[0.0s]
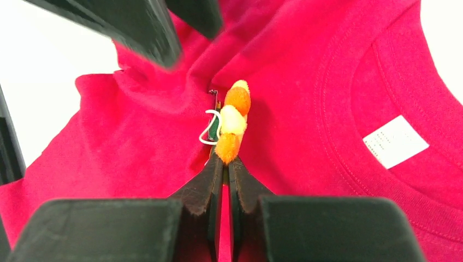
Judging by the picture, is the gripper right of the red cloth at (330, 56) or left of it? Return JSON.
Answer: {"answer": "left"}
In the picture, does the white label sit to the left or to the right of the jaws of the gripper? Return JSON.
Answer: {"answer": "right"}
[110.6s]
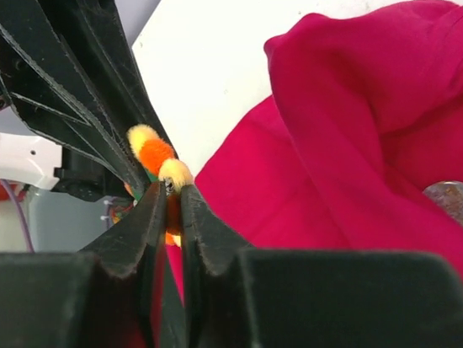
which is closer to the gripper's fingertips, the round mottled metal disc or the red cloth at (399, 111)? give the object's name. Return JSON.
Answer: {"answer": "red cloth"}
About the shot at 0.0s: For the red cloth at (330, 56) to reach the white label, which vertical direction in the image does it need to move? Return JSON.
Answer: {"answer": "down"}
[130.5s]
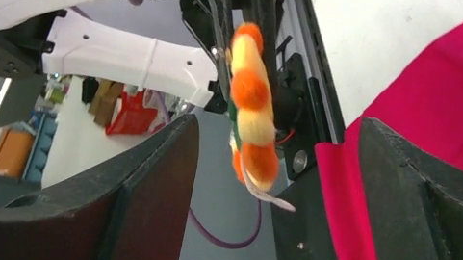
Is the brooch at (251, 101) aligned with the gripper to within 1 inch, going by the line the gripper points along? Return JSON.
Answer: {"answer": true}
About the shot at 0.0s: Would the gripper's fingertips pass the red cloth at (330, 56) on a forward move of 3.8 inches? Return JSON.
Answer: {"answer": true}
